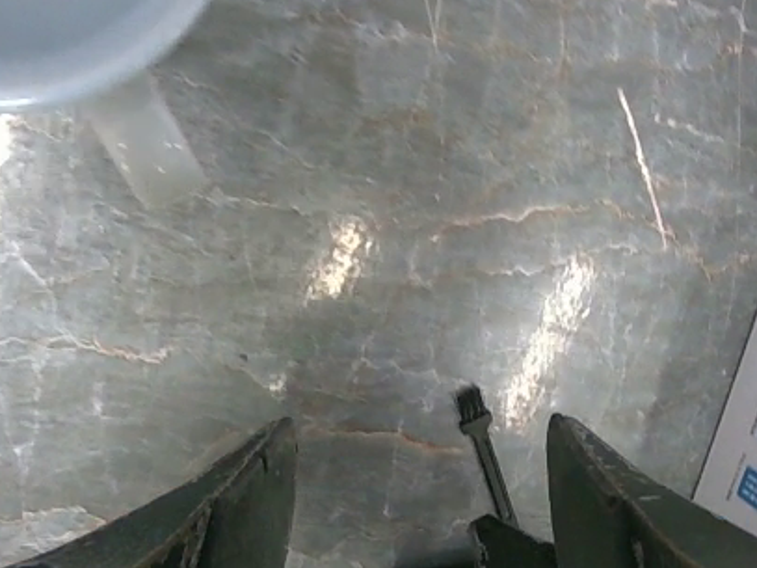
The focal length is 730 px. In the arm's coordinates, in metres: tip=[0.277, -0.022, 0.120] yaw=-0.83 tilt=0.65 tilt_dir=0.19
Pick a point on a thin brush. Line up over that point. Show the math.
Thin brush: pixel (469, 401)
Where the gripper would land: (302, 293)
Gap right in the image ~ 0.063 m
Gap up in the image ~ -0.051 m
Image right, in the arm's axes = (cos(yaw), sin(yaw)) = (cos(-0.83), sin(-0.83)) = (0.675, -0.738)
Image up, in the arm's axes = (-sin(yaw), cos(yaw)) = (0.738, 0.675)
Move = gap right * image right + gap up * image up = 0.063 * (0.675, -0.738) + (-0.051) * (0.738, 0.675) = (0.005, -0.081) m
Target = tip + move = (0.277, -0.022) + (0.005, -0.081) = (0.282, -0.103) m
Distance to move = sqrt(0.005**2 + (-0.081)**2) = 0.081 m
Lined up already (within 0.02 m)? 0.081 >= 0.02, so no
